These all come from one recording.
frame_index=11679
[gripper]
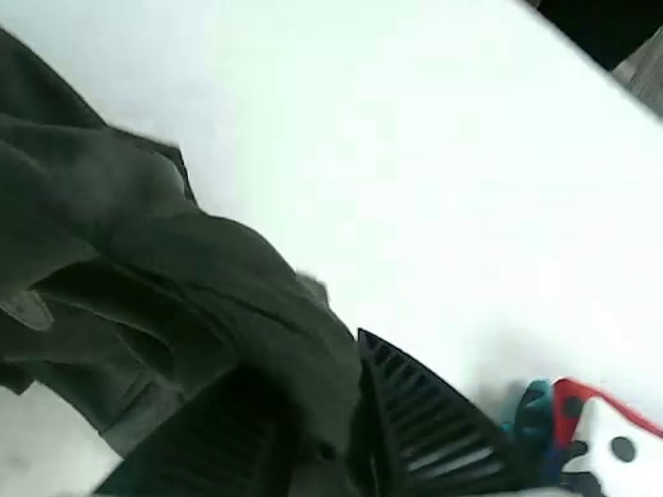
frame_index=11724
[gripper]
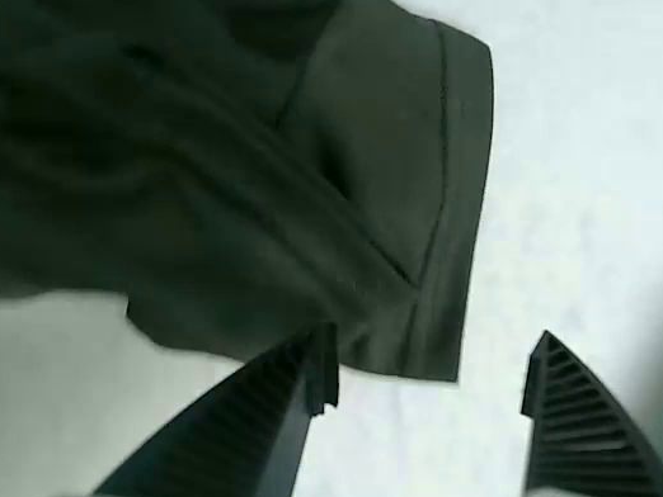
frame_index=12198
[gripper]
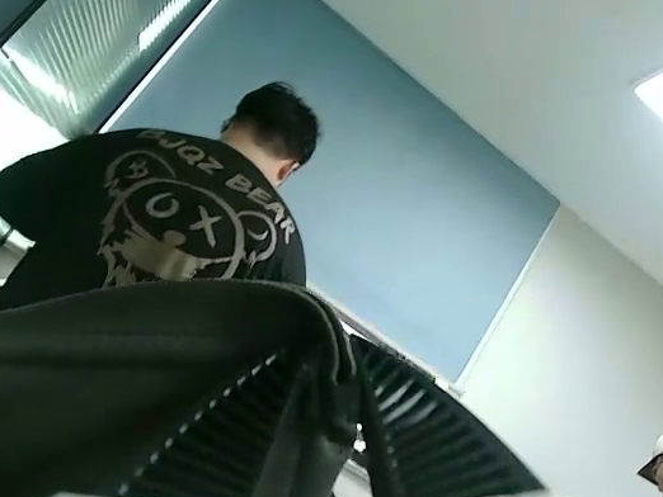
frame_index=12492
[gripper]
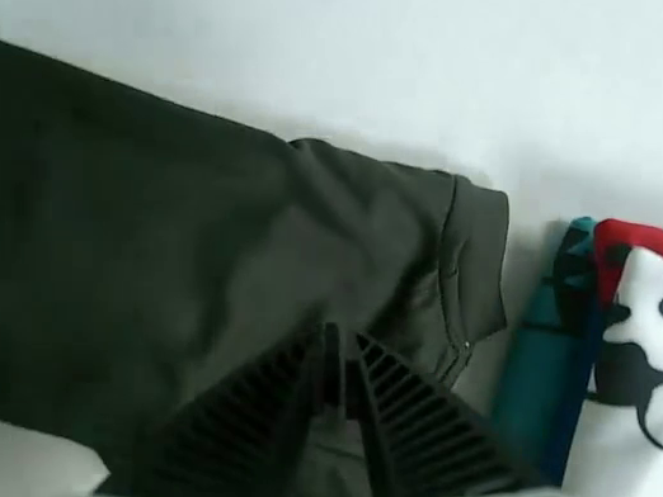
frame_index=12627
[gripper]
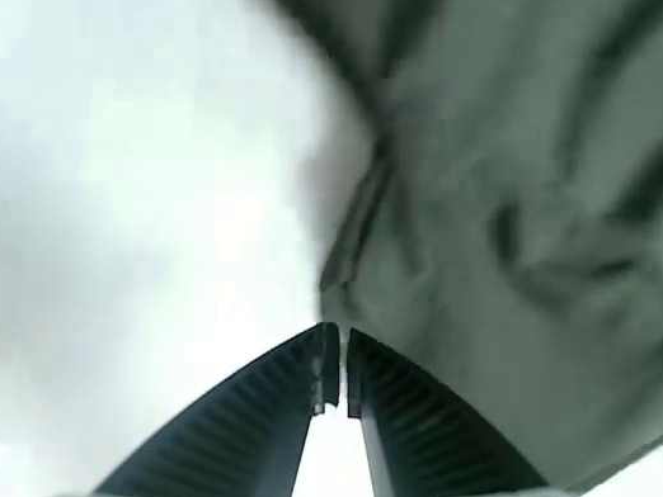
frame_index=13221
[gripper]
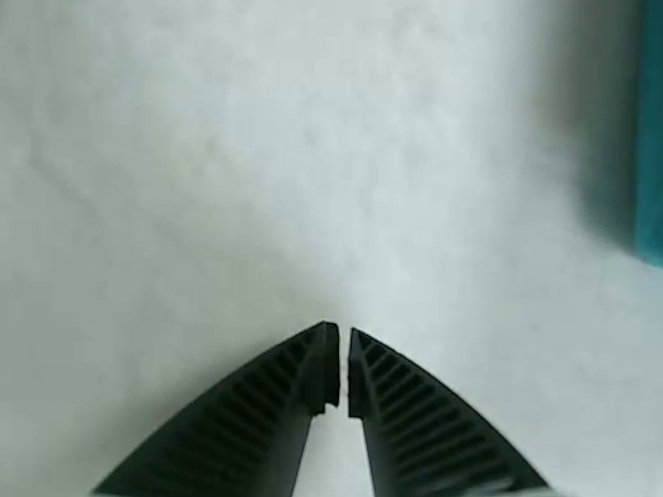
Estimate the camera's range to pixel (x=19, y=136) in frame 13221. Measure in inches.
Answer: 5.3
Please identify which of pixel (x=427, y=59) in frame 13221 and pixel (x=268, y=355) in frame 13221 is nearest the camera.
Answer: pixel (x=268, y=355) in frame 13221
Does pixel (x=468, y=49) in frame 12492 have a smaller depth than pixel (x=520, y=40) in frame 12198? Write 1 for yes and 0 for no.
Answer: 1
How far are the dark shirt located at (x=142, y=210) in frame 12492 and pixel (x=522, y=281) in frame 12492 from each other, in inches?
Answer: 6.3
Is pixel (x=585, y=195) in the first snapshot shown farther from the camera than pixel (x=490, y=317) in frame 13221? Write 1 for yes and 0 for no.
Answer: 1
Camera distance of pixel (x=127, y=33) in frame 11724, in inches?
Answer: 7.3
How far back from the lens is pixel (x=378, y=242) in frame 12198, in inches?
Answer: 97.8
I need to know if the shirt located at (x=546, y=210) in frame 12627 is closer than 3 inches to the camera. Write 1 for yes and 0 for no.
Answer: 0
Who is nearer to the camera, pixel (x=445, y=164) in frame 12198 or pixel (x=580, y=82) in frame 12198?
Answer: pixel (x=580, y=82) in frame 12198
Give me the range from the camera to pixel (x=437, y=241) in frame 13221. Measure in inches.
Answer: 5.4
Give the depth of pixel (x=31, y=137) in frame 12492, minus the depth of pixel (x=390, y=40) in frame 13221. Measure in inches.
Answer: 3.8
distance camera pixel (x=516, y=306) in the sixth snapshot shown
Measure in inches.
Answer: 5.4
